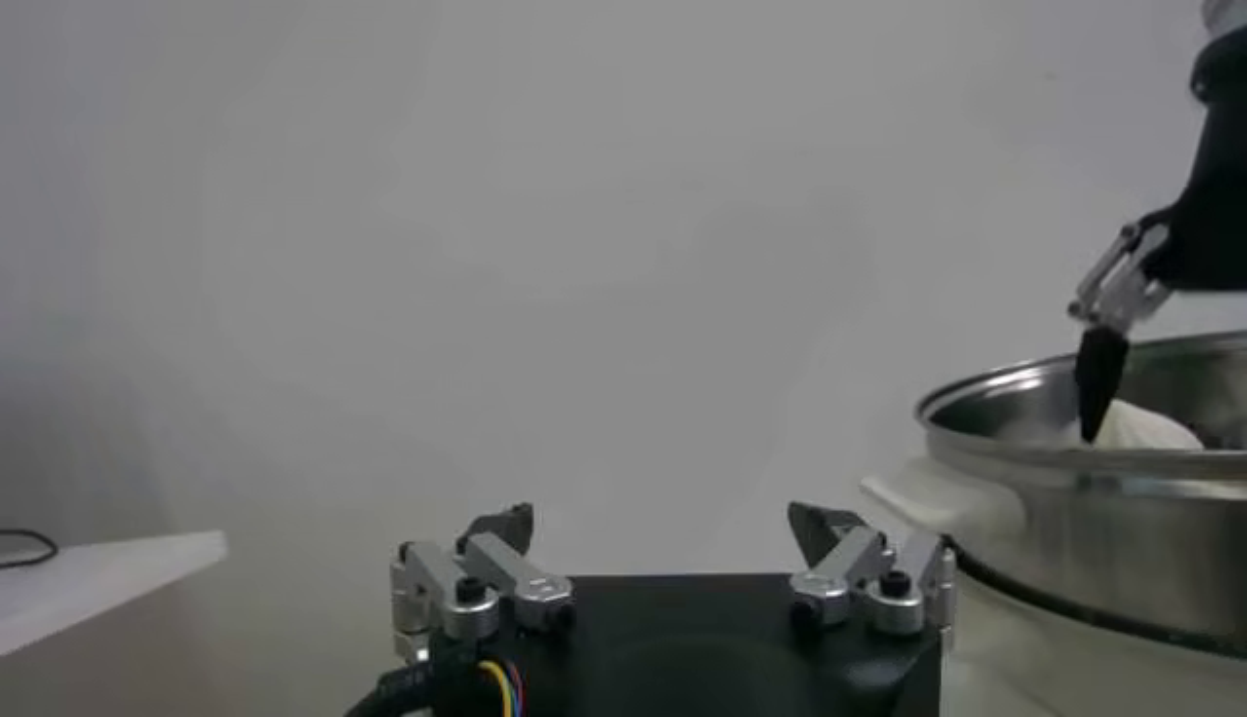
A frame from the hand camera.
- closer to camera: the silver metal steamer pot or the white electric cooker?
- The silver metal steamer pot.
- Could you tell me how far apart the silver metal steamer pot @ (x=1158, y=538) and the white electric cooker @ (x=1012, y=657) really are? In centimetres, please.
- approx 10.0 cm
